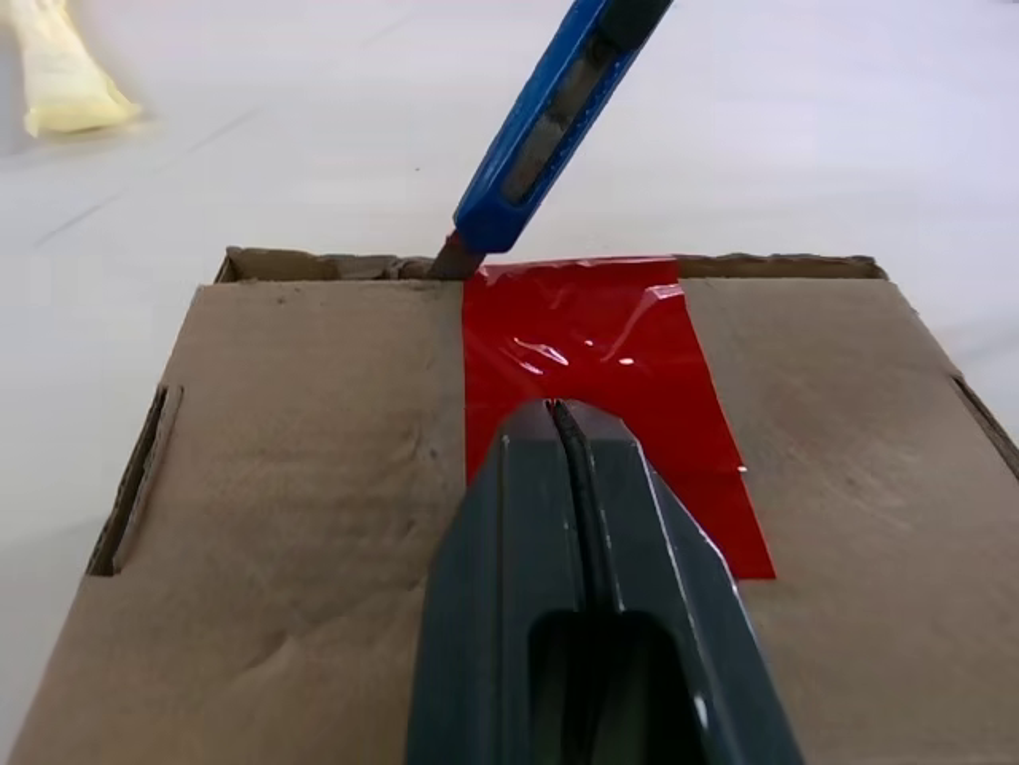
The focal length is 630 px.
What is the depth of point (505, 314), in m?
0.121
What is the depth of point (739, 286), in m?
0.135
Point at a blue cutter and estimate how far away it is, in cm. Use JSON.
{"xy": [599, 39], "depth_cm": 9.4}
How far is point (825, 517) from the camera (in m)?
0.101
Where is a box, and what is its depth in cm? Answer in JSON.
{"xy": [242, 625], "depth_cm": 8.4}
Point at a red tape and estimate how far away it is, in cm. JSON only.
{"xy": [596, 333], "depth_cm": 11.9}
